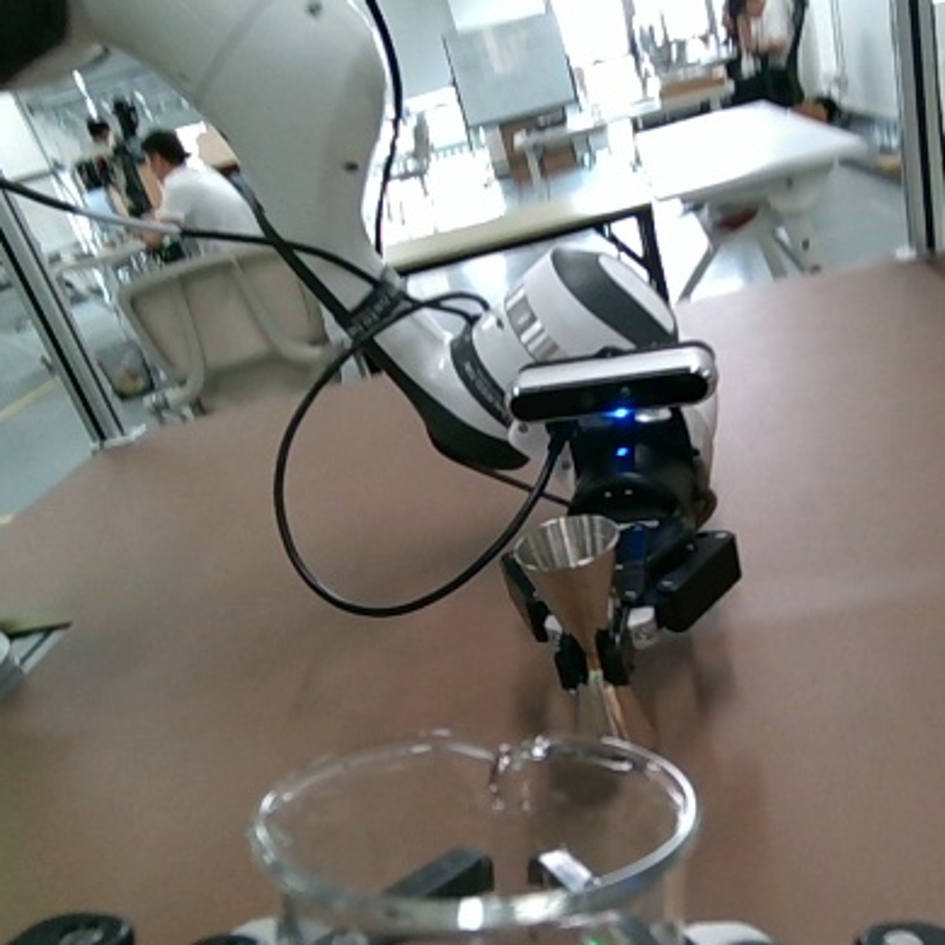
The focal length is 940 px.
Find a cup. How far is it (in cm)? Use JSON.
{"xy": [483, 926], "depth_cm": 9.5}
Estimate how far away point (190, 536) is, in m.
0.942
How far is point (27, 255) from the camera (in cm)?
121.3
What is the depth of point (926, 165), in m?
1.167
